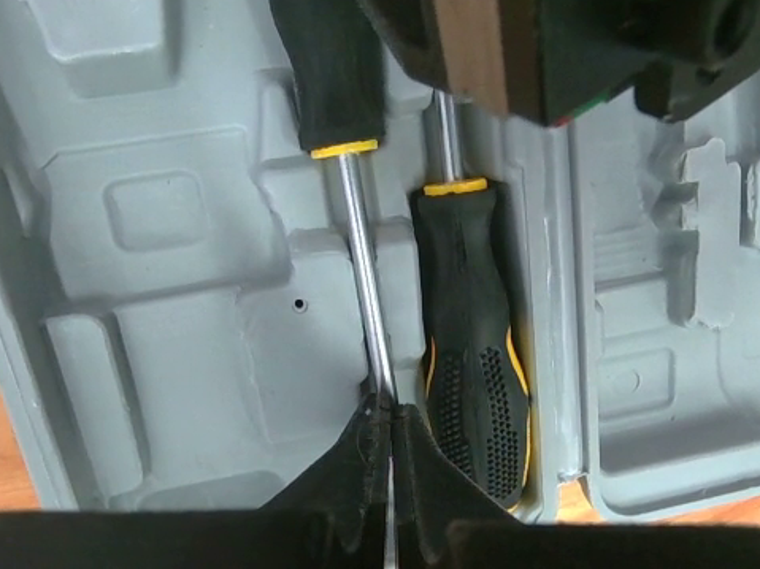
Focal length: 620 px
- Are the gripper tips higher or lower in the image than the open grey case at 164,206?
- Lower.
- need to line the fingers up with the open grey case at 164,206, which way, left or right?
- Left.
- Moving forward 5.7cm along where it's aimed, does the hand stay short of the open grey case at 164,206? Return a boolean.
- False
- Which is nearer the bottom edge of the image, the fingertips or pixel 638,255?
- The fingertips.
